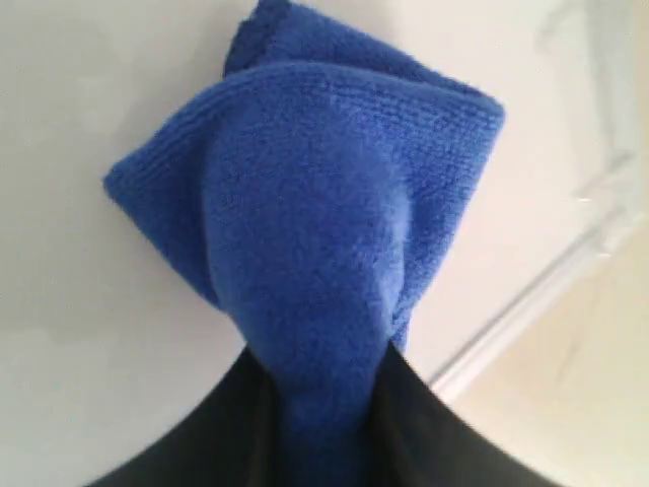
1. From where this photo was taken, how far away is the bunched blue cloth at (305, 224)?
around 86 millimetres
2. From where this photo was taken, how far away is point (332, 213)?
around 87 millimetres
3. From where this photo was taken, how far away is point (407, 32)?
around 136 millimetres
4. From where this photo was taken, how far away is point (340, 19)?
around 127 millimetres
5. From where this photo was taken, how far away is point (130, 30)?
around 107 millimetres
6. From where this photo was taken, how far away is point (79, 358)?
around 123 millimetres
